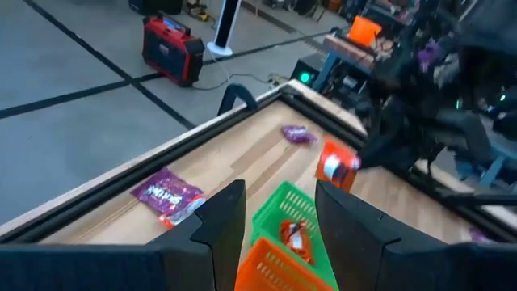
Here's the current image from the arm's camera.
(1) Do you know how far the fingertips are from the purple packet at [166, 192]?
Solution: roughly 33.2 cm
